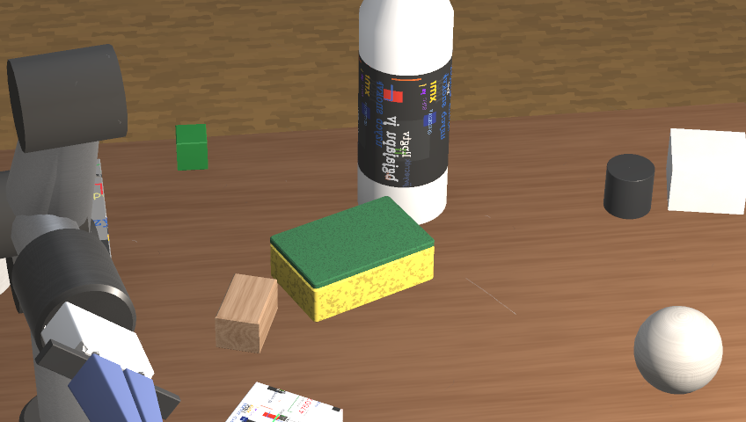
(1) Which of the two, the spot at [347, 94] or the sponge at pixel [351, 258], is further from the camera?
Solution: spot at [347, 94]
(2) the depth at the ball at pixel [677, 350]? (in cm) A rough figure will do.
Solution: 161
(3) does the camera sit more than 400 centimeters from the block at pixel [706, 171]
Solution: No
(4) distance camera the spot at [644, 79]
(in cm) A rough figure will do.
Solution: 331
